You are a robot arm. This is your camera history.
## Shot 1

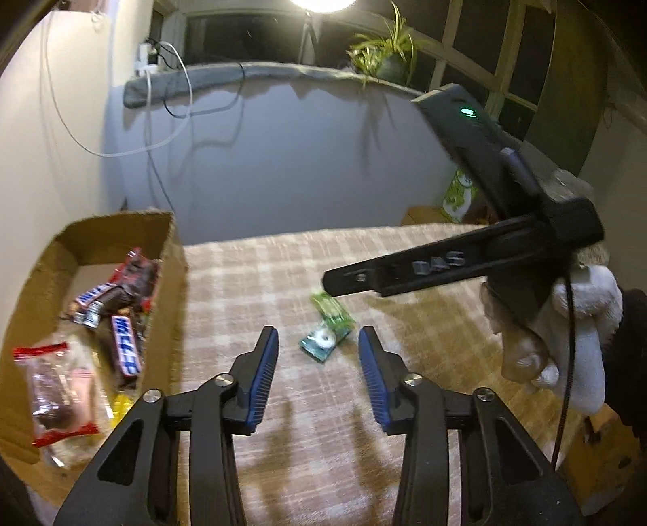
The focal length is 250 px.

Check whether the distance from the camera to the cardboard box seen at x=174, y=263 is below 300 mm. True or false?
true

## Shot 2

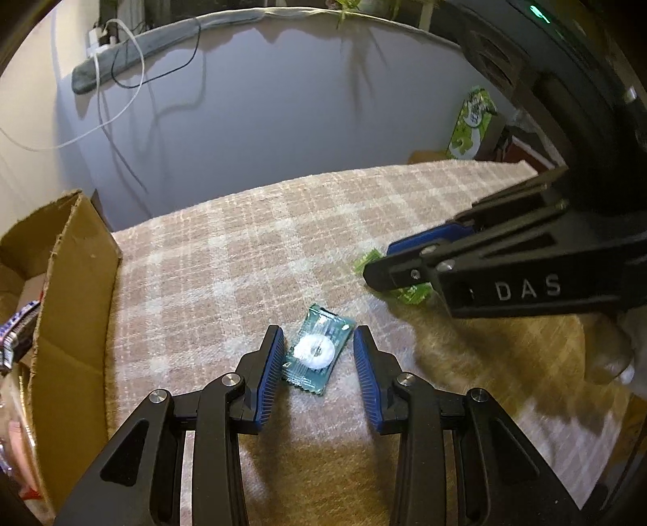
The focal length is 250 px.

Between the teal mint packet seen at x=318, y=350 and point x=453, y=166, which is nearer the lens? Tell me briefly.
Closer: the teal mint packet seen at x=318, y=350

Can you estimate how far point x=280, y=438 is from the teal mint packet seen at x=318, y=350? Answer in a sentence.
My estimate is 49 mm.

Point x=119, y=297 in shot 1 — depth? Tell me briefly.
Roughly 162 mm.

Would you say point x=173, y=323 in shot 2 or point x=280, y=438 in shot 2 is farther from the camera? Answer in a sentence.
That's point x=173, y=323 in shot 2.

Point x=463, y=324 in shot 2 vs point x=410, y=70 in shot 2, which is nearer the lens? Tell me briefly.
Looks like point x=463, y=324 in shot 2.

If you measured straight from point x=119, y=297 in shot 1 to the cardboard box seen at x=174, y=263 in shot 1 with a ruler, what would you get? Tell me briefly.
Straight line: 61 mm.

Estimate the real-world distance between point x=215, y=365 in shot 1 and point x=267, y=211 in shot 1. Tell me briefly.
Roughly 610 mm in a straight line.

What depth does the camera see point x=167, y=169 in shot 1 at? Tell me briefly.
Somewhere near 523 mm.

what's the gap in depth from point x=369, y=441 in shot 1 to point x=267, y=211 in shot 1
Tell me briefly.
576 mm more distance.

